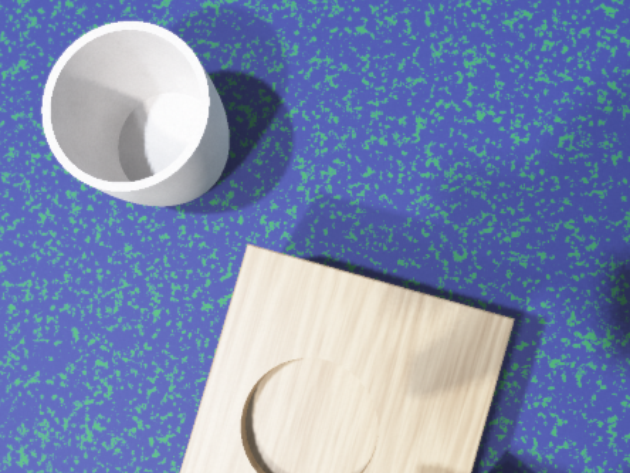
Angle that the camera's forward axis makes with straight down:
11°
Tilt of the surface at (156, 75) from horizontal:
81°
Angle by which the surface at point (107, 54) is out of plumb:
1°
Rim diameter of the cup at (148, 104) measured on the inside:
4.6 cm
